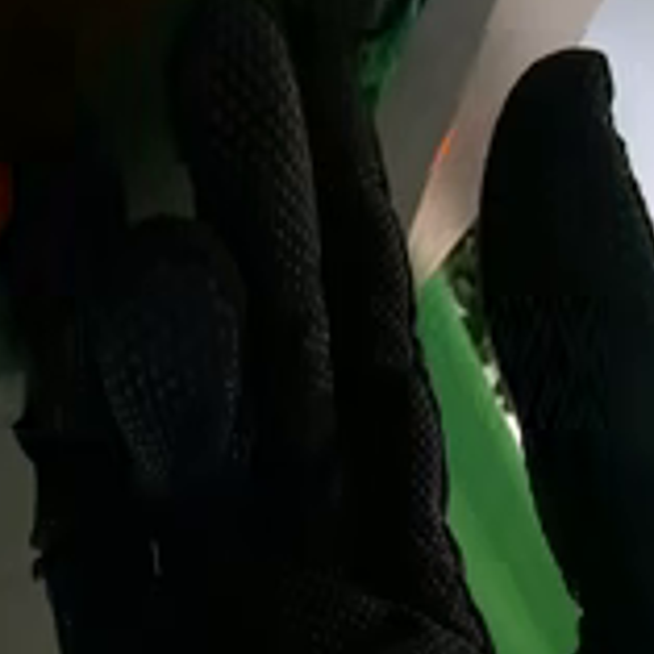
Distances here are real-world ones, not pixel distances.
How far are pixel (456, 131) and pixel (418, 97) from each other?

Roughly 0.06 m

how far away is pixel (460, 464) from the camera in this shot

Roughly 1.44 m

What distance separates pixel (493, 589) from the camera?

Roughly 1.38 m

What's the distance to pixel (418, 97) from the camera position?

Roughly 0.23 m

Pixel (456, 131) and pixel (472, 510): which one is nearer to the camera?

Pixel (456, 131)

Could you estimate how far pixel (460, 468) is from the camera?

Roughly 1.44 m

